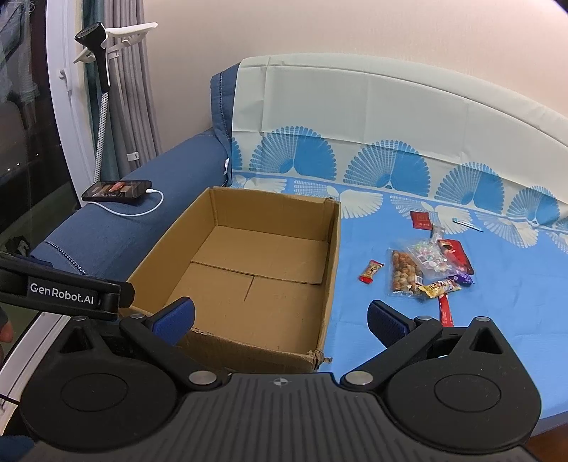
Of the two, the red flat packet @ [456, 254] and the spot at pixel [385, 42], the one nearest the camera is the red flat packet @ [456, 254].
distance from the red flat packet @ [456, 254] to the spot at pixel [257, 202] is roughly 49.1 centimeters
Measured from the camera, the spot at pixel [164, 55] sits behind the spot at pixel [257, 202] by 30.5 centimeters.
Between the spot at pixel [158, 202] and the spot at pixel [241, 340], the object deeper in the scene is the spot at pixel [158, 202].
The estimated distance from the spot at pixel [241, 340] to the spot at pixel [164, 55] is 114.4 centimeters.
